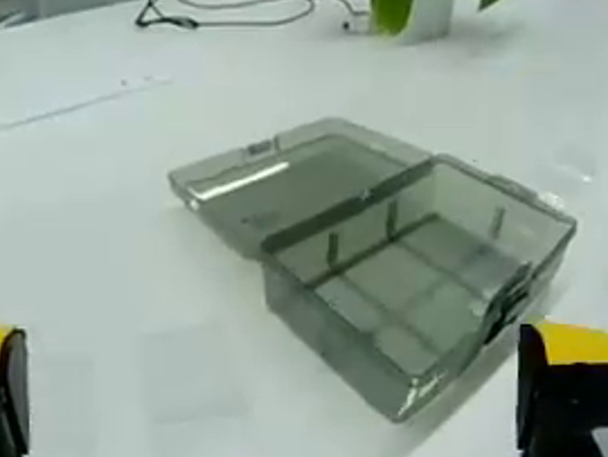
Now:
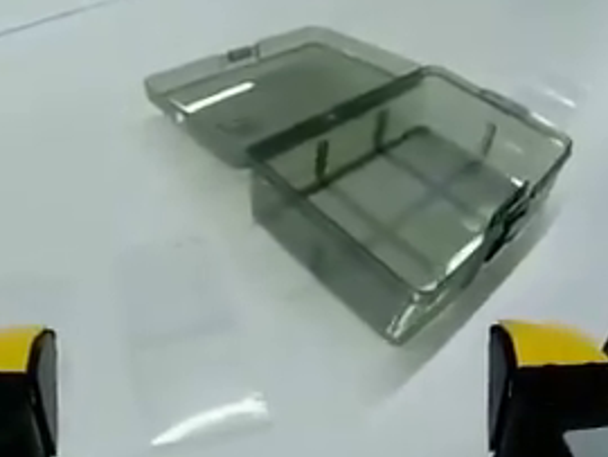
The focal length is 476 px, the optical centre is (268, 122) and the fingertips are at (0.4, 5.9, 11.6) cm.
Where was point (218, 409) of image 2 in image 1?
out of view
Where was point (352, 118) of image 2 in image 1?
[364, 208]
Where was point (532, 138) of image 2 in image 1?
[539, 220]
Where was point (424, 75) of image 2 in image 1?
[434, 164]
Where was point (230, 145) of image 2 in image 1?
[247, 237]
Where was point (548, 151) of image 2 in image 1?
[553, 233]
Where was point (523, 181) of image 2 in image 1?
[526, 263]
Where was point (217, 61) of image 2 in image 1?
[238, 155]
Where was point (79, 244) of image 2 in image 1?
[100, 326]
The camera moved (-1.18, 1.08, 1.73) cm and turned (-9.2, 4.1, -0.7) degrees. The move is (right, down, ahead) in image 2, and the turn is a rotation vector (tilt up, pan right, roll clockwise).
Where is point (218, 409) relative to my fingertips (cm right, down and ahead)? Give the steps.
In image 1: out of view, so can't triangulate
Depth by eye: about 16.7 cm
Right of the camera: about -2.0 cm
Down from the camera: about 11.7 cm
From the fingertips = (right, down, depth) - fingertips = (-2.0, 11.7, 16.7) - (0.4, 5.9, 11.6) = (-2.4, 5.8, 5.1) cm
Between the fingers? no
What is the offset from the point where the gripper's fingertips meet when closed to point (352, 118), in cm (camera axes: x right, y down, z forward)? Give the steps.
In image 1: (364, 208)
Lens distortion: too large to triangulate
Depth by eye: about 28.0 cm
Right of the camera = (x - centre x) * depth / focal length = (352 - 268) * 28.0 / 476 = 4.9 cm
Down from the camera = (y - centre y) * depth / focal length = (118 - 122) * 28.0 / 476 = -0.2 cm
From the fingertips = (right, down, depth) - fingertips = (4.9, -0.2, 28.0) - (0.4, 5.9, 11.6) = (4.5, -6.1, 16.4) cm
Between the fingers? no
